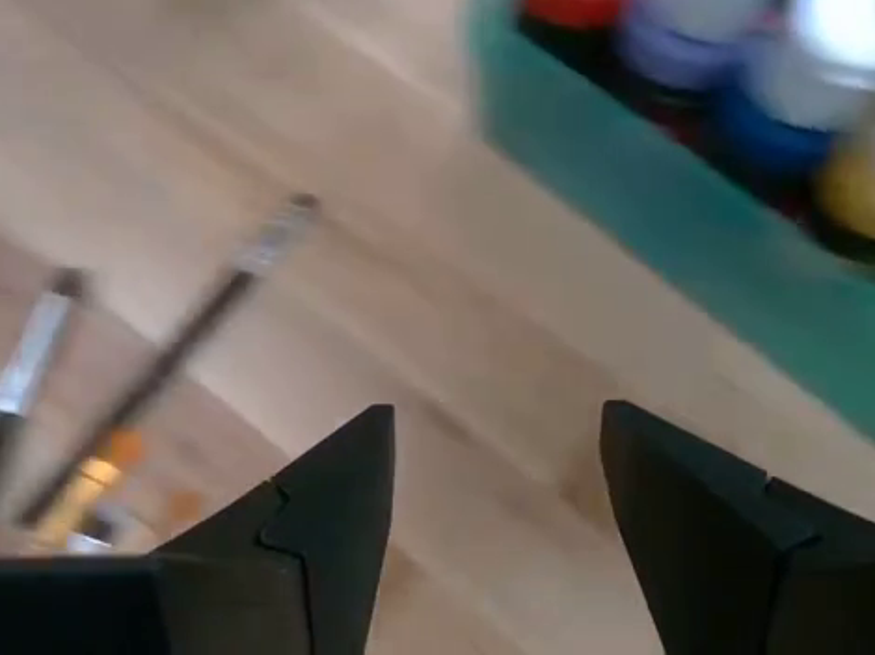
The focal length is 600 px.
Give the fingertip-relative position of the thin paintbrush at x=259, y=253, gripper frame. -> 7.9cm to the left, 0.3cm up and 11.3cm forward.
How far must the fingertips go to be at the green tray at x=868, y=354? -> Roughly 12.5cm.
